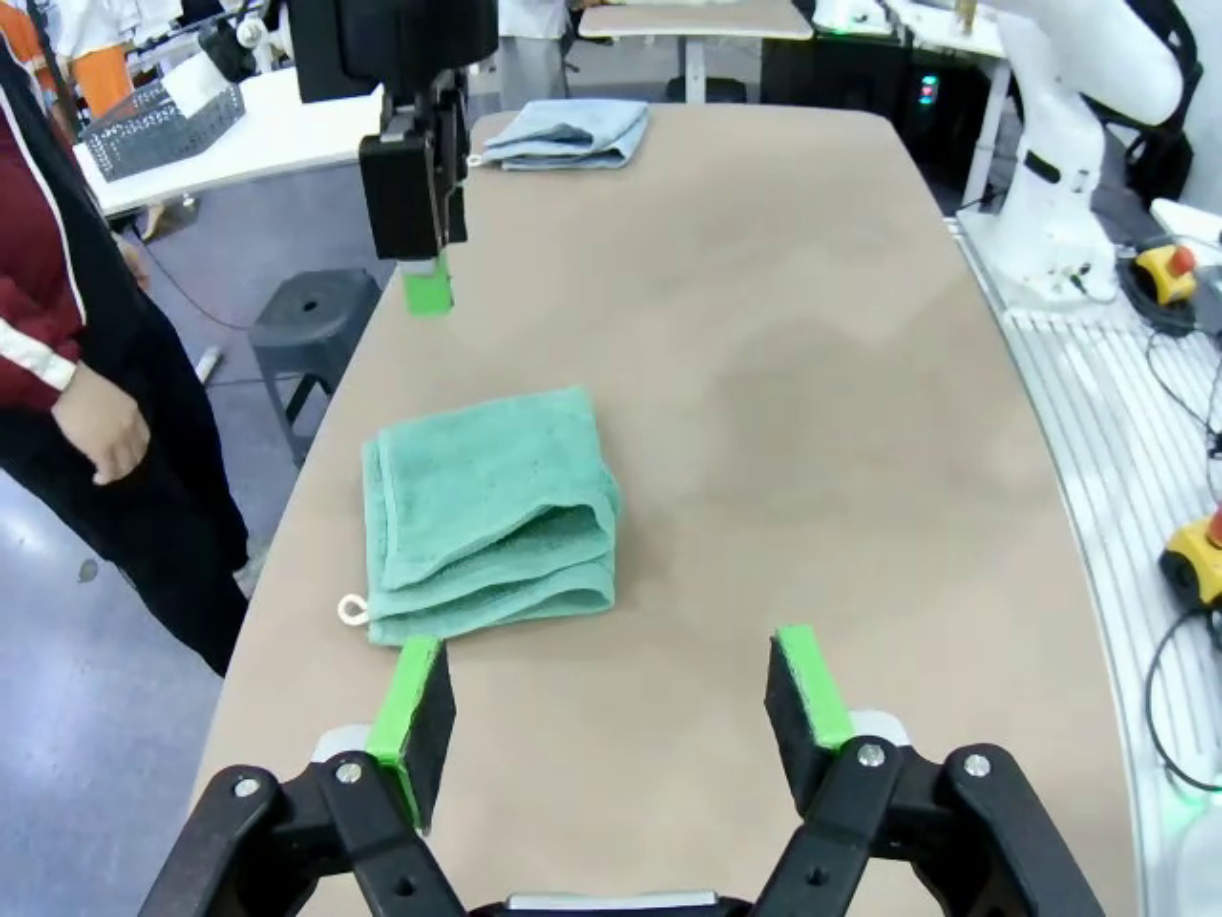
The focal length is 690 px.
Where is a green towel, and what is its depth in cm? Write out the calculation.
Position in the image: (489, 497)
Edge pixels: (367, 536), (620, 493)
Apparent span = √((620 − 367)² + (536 − 493)²) = 257 px
Physical span ≈ 17.6 cm
Depth = focal length × physical span / apparent span = 690 × 17.6 / 257 = 47.3 cm
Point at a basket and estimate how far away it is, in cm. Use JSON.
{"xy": [142, 134], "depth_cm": 98.6}
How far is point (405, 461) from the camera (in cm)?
48.8
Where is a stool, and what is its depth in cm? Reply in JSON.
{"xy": [308, 329], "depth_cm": 139.4}
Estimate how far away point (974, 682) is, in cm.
37.7
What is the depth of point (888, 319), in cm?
58.4
